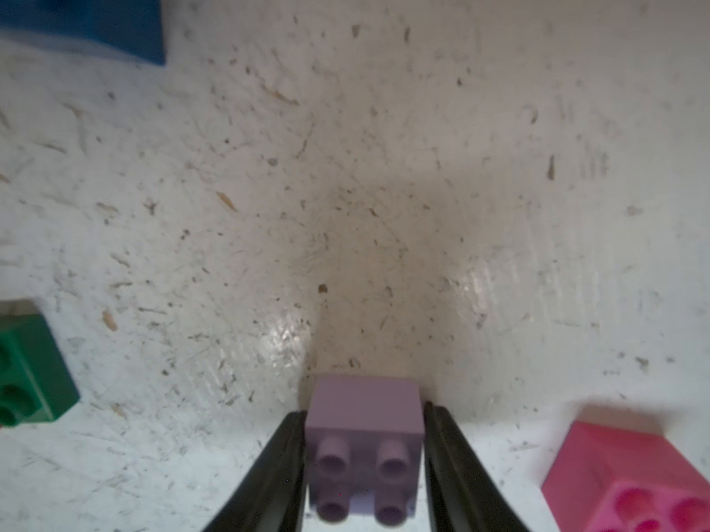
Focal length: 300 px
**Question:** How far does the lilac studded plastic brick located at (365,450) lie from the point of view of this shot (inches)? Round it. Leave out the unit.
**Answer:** 3

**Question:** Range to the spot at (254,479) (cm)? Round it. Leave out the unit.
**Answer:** 7

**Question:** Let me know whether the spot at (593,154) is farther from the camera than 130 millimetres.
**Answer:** No

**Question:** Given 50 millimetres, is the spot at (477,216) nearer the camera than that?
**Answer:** No

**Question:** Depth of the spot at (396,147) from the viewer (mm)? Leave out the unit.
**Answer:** 79

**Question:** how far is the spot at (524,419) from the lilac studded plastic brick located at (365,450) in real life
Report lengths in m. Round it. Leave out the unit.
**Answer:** 0.06

